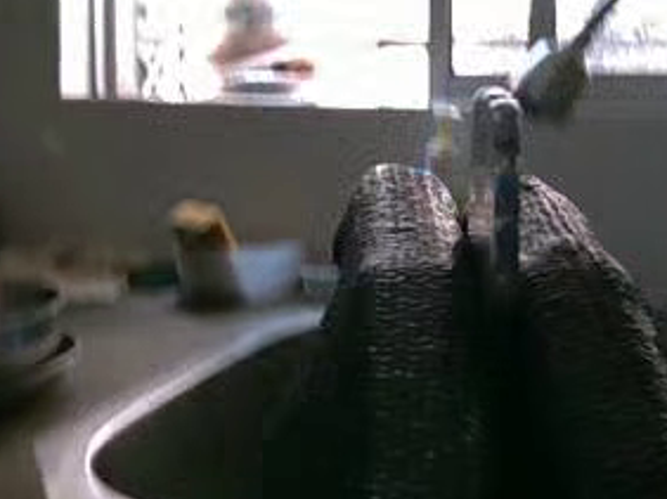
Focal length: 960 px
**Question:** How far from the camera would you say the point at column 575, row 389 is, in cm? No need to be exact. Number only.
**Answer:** 7

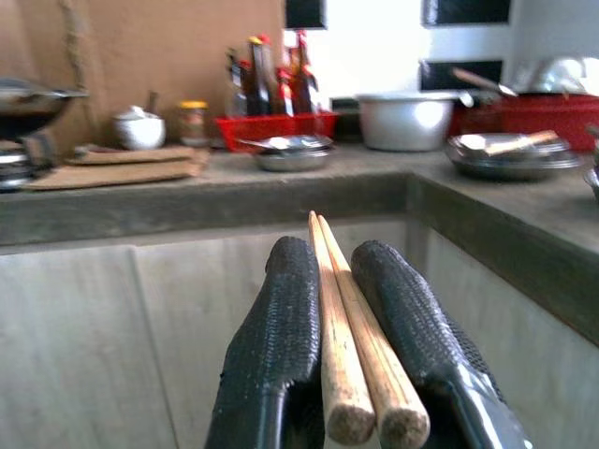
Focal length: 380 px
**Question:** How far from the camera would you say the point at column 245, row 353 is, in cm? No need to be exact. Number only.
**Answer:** 6

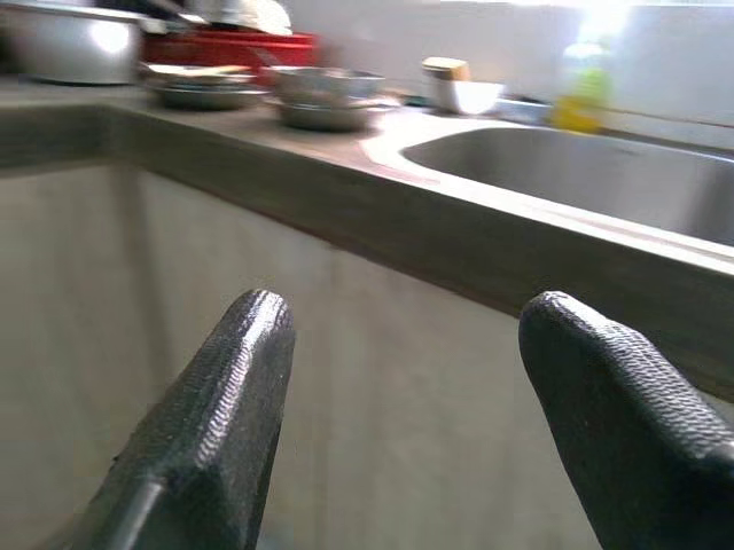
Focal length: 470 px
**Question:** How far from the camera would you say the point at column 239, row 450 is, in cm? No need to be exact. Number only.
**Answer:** 6

